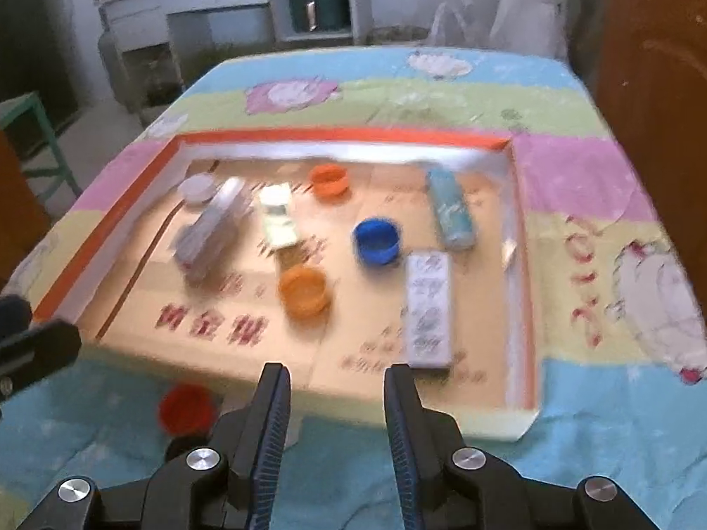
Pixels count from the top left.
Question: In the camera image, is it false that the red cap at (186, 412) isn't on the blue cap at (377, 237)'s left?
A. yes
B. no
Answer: A

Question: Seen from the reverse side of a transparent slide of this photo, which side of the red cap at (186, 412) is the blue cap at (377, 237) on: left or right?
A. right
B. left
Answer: B

